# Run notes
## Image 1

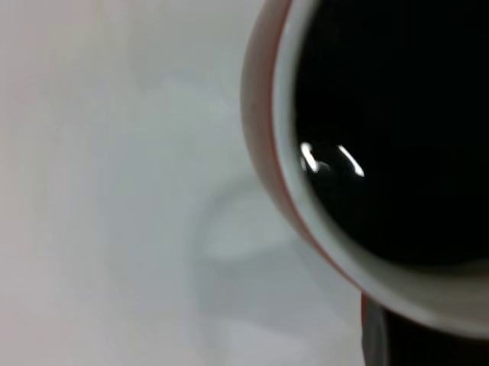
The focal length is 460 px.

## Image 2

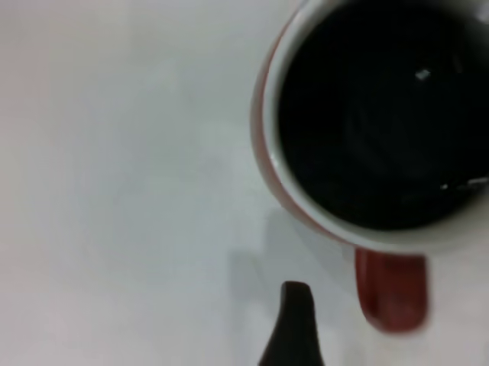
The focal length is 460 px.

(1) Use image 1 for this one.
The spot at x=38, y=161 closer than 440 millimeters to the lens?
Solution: Yes.
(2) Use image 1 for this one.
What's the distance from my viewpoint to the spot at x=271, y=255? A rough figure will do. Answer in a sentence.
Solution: Measured from the camera, the spot at x=271, y=255 is 191 millimeters away.
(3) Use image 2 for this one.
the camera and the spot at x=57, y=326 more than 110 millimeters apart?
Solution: Yes.
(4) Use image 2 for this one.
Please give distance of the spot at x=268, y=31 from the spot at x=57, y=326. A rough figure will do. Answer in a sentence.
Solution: Between the spot at x=268, y=31 and the spot at x=57, y=326, the distance is 199 millimeters.
